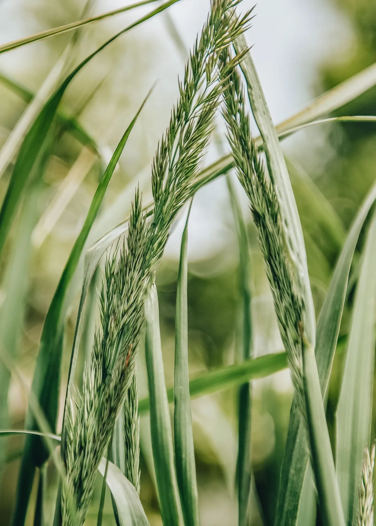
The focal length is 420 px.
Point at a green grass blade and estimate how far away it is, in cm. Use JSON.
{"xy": [280, 184], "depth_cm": 16.2}
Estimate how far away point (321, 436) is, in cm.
15.1
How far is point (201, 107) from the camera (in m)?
0.159
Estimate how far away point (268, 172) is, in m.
0.165
